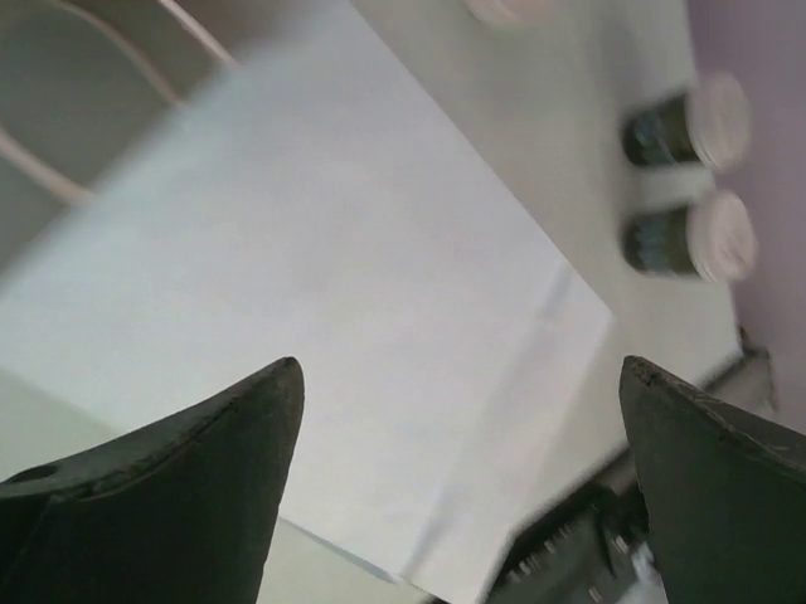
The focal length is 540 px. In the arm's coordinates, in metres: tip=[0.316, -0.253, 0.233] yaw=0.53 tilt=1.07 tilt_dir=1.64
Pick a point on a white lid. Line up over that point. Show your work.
White lid: pixel (717, 103)
Going straight down, the gripper lands at: (229, 342)
Error right in the image ≈ 0.385 m
Error up in the image ≈ 0.203 m
Image right, in the arm's axes = (cos(yaw), sin(yaw)) = (cos(0.53), sin(0.53)) = (0.863, 0.506)
Image up, in the arm's axes = (-sin(yaw), cos(yaw)) = (-0.506, 0.863)
Move = error right * image right + error up * image up = 0.385 * (0.863, 0.506) + 0.203 * (-0.506, 0.863) = (0.230, 0.370) m
Target = tip + move = (0.316, -0.253) + (0.230, 0.370) = (0.546, 0.117) m
Length of the move = sqrt(0.230^2 + 0.370^2) = 0.436 m
Lined up before the move (within 0.02 m)? 0.436 >= 0.02, so no
